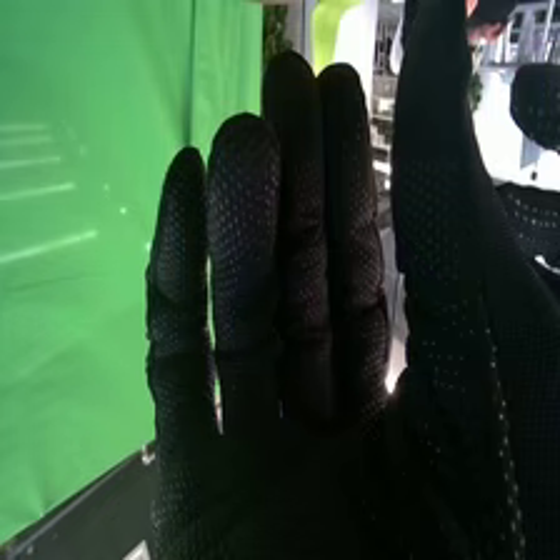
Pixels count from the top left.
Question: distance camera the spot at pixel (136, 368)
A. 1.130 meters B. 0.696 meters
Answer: A

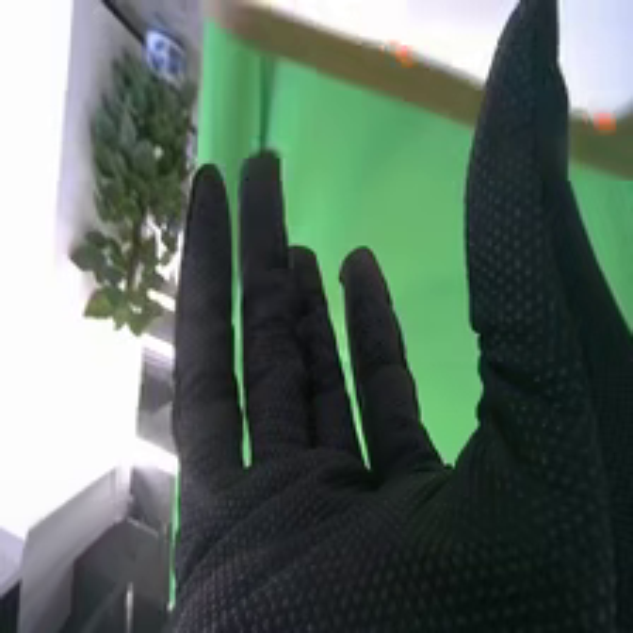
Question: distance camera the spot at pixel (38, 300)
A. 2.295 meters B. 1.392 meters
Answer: A

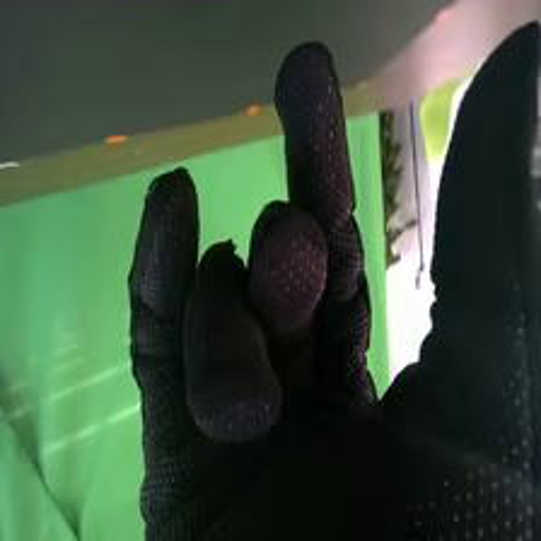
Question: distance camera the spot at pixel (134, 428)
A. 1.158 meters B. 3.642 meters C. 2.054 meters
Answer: A

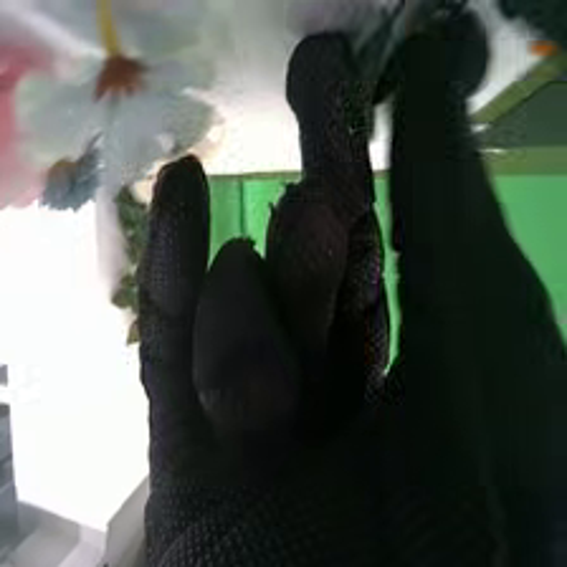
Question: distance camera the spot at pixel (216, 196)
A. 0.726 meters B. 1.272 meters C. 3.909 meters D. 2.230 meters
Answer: B

